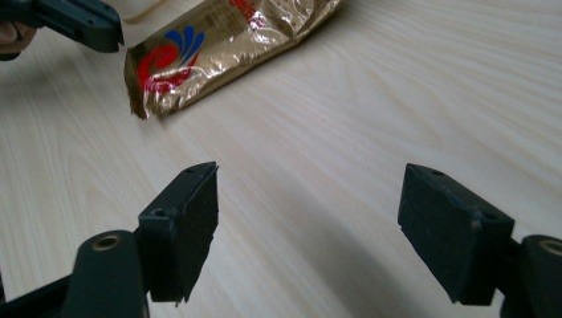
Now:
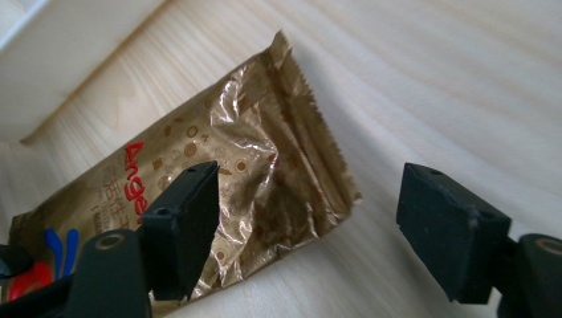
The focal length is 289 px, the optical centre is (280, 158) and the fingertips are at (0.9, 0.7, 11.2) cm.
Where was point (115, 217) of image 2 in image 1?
[223, 15]
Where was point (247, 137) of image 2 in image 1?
out of view
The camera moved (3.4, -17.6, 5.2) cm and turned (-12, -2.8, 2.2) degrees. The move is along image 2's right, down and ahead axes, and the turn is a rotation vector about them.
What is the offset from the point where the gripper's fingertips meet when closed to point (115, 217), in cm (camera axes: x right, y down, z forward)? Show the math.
In image 1: (223, 15)
Lens distortion: small
With the camera's turn undone = (223, 15) rotated by (12, 2.8, -2.2) degrees = (223, -66)
Shift in y = -66 - 217 = -283 px
Pixels from centre = -66 - 158 = -224 px
Depth = (focal length * move down - pixels from centre * move ahead) / shift = (289 * (-17.6) - (-224) * 5.2) / (-283) = (-5086.4 - (-1164.8)) / (-283) = -3921.6 / (-283) = 13.9 cm
Right of the camera = (x - centre x) * depth / focal length = (115 - 280) * 13.9 / 289 = -7.9 cm
Down from the camera = (y - centre y) * depth / focal length = (217 - 158) * 13.9 / 289 = 2.8 cm
Offset = (right, down, depth) - fingertips = (-7.9, 2.8, 13.9) - (0.9, 0.7, 11.2) = (-8.8, 2.1, 2.7) cm
Between the fingers? no
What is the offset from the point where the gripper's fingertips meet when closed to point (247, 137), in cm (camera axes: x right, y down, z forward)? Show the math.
In image 1: out of view, so can't triangulate
Depth: about 11.9 cm
Right of the camera = (x - centre x) * depth / focal length = (247 - 280) * 11.9 / 289 = -1.4 cm
Down from the camera = (y - centre y) * depth / focal length = (137 - 158) * 11.9 / 289 = -0.9 cm
Offset = (right, down, depth) - fingertips = (-1.4, -0.9, 11.9) - (0.9, 0.7, 11.2) = (-2.3, -1.6, 0.7) cm
Between the fingers? maybe
